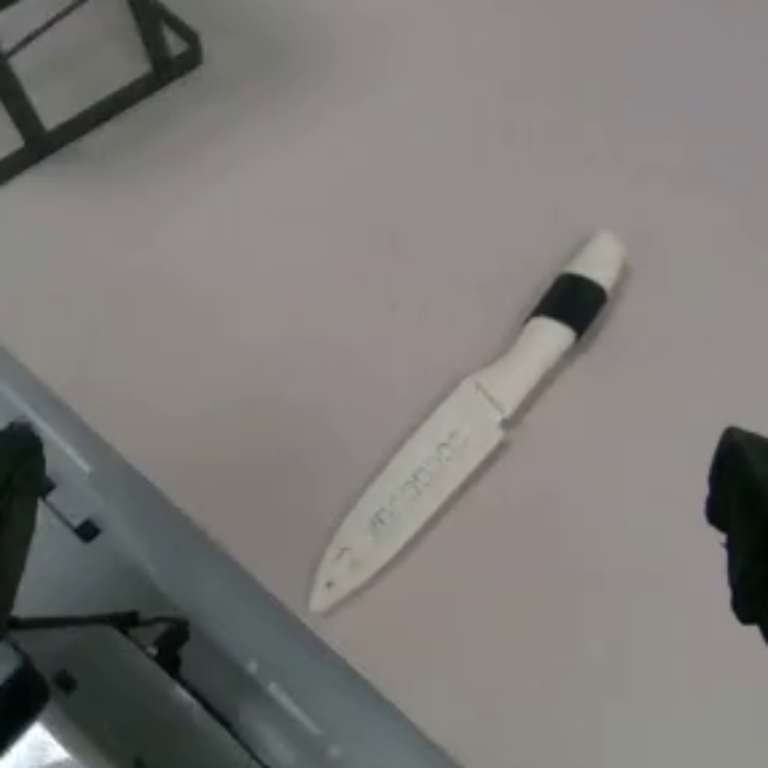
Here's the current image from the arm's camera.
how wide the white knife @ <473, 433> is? about 2.6 cm
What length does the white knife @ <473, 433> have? about 16.9 cm
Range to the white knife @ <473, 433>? about 30.2 cm
